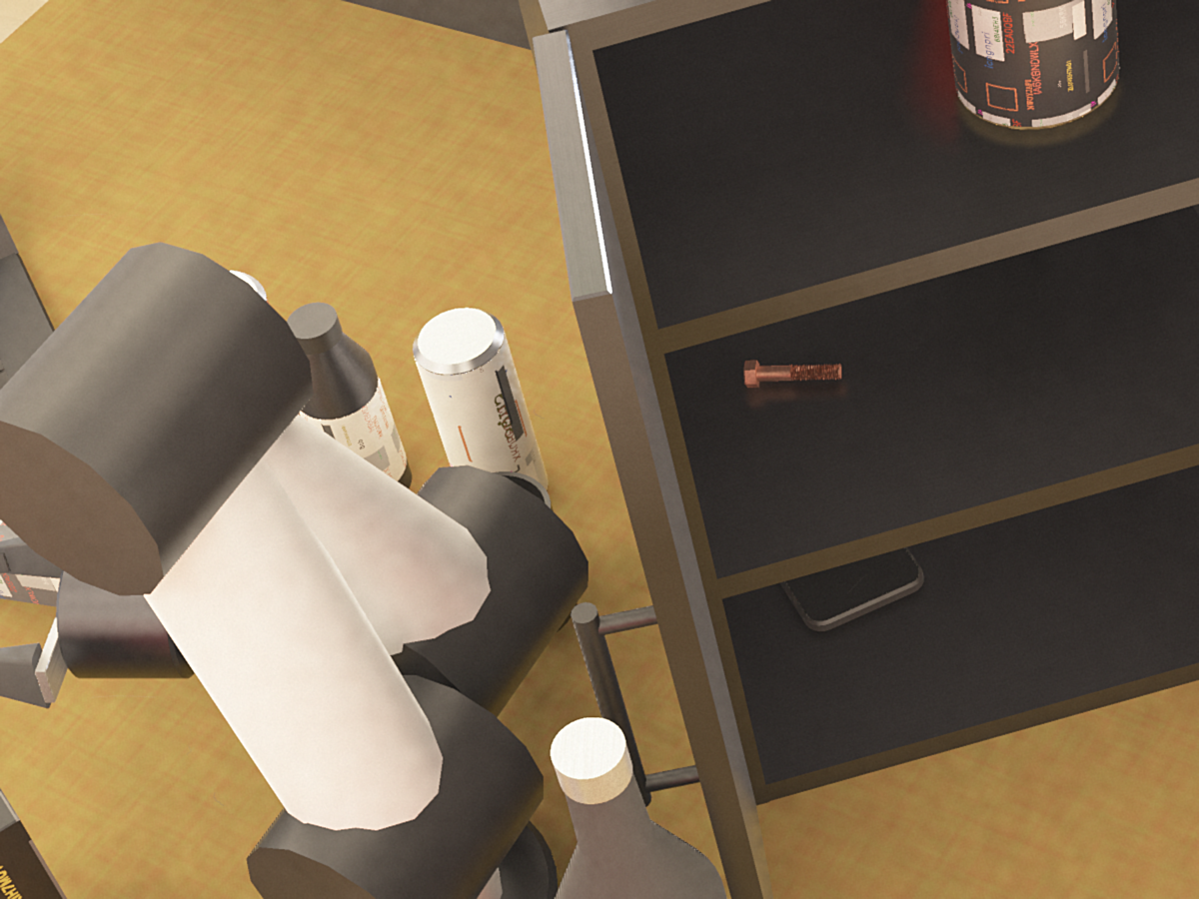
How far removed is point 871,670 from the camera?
138.2 cm

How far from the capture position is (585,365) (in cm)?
161.0

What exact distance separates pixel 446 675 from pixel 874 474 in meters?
0.233

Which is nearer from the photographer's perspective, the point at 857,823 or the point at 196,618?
the point at 196,618

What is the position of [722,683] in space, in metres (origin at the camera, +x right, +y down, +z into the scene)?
(0.058, 0.111, 1.212)

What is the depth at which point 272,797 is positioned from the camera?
1418 millimetres

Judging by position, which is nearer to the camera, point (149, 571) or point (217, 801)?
point (149, 571)

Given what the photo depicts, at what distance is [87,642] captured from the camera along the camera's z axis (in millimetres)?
1331

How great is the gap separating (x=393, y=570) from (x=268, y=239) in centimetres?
59.2

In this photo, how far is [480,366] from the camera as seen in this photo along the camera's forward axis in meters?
1.435

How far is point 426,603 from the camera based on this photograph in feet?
4.090

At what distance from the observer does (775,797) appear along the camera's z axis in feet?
4.436

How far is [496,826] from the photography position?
1247 millimetres

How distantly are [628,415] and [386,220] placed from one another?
851mm

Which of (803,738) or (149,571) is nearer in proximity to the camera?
(149,571)

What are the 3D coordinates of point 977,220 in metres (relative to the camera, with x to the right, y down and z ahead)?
(0.165, -0.100, 1.116)

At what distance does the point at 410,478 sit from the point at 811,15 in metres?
0.454
